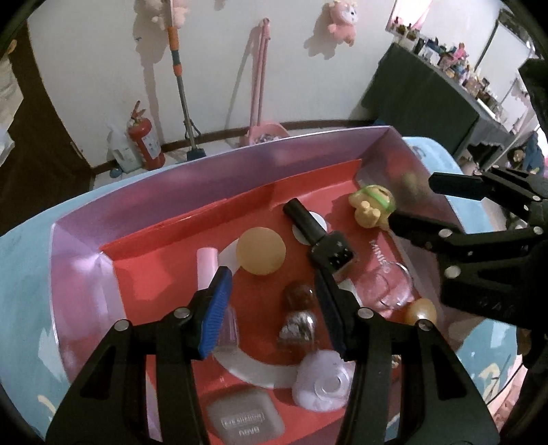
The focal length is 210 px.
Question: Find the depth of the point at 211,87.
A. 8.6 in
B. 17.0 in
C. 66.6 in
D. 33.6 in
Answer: D. 33.6 in

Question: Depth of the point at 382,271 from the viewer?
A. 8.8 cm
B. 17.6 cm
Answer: B. 17.6 cm

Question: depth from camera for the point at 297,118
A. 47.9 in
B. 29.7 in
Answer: A. 47.9 in

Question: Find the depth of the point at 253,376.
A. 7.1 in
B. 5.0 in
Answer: B. 5.0 in

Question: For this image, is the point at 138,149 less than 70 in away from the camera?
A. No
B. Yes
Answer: B. Yes

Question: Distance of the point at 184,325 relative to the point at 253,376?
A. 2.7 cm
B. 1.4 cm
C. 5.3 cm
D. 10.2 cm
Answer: D. 10.2 cm

